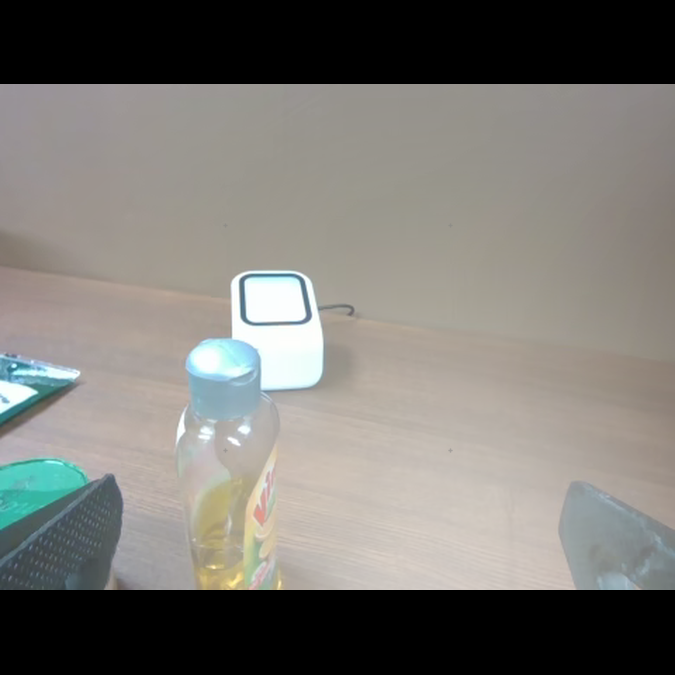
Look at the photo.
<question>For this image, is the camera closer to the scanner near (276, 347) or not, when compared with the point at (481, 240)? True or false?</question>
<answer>True.</answer>
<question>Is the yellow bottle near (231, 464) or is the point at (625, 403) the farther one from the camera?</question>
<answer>point at (625, 403)</answer>
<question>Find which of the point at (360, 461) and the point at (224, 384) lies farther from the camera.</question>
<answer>point at (360, 461)</answer>
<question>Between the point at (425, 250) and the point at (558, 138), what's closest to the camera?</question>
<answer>point at (558, 138)</answer>
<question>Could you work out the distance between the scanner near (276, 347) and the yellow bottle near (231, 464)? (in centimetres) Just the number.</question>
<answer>25.0</answer>
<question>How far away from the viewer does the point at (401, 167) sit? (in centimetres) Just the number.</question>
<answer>55.1</answer>
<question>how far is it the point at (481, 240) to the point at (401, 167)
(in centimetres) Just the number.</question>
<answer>13.4</answer>
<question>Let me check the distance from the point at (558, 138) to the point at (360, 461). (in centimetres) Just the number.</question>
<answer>41.5</answer>
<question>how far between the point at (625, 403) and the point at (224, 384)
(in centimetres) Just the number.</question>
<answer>46.4</answer>
